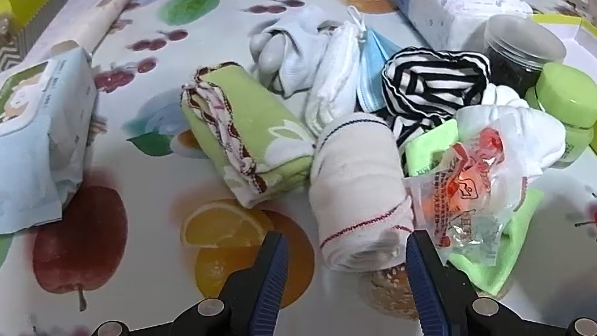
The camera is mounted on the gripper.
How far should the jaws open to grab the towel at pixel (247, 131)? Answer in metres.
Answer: I'd put it at 0.056 m.
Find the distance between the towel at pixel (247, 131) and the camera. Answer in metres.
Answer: Somewhere near 0.190 m.
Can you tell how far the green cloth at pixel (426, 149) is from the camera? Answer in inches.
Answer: It's about 7.3 in away.
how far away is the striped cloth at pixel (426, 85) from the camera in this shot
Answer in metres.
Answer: It's 0.214 m away.
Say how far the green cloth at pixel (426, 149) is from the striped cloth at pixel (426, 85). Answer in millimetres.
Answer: About 50 mm.
